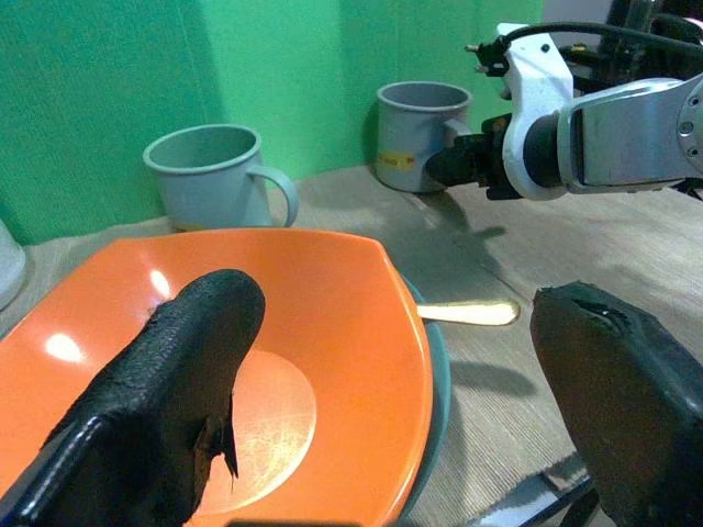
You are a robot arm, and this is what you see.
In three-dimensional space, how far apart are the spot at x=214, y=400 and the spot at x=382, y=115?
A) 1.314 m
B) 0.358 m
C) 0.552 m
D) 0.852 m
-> B
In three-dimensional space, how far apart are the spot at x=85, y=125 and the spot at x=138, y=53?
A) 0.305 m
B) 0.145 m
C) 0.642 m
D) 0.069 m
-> D
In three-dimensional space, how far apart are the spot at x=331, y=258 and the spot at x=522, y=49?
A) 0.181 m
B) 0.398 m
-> A
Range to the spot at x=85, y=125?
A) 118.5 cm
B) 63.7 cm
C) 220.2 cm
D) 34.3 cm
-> D
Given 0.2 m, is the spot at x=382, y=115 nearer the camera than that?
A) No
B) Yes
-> A
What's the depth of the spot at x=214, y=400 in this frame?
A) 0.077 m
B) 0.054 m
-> A
